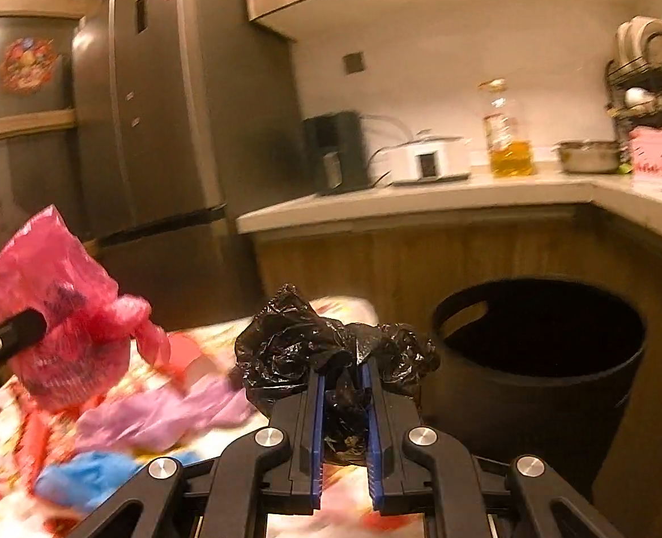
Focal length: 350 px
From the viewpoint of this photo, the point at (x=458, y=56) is 113 cm away.
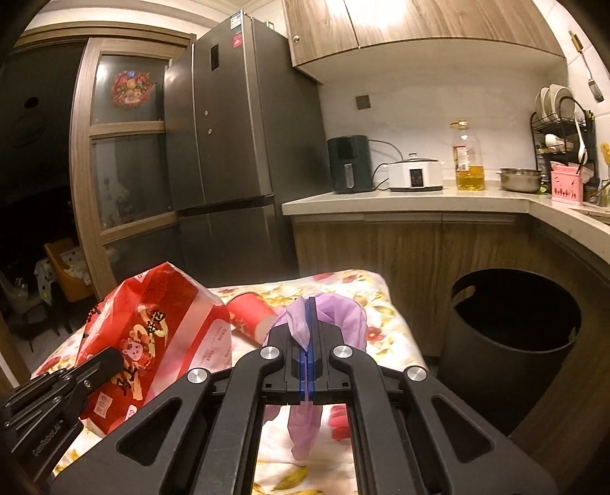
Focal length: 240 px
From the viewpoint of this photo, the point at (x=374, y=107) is 116 cm away.
